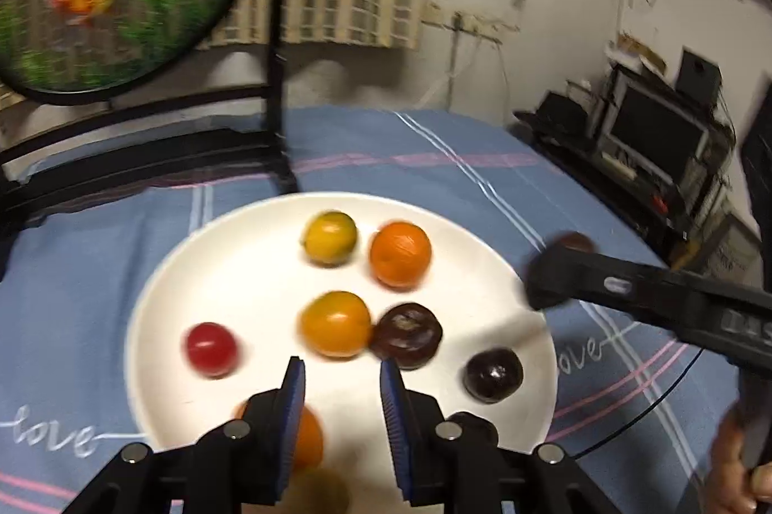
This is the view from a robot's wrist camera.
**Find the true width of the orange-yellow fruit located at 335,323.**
About 4.1 centimeters.

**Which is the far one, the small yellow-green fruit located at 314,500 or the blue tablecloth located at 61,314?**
The blue tablecloth.

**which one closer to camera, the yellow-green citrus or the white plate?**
The white plate.

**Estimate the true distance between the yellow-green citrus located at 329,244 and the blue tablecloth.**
About 21.8 centimeters.

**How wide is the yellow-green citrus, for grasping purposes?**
About 3.8 centimeters.

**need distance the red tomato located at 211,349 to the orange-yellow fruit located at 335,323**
About 6.8 centimeters.

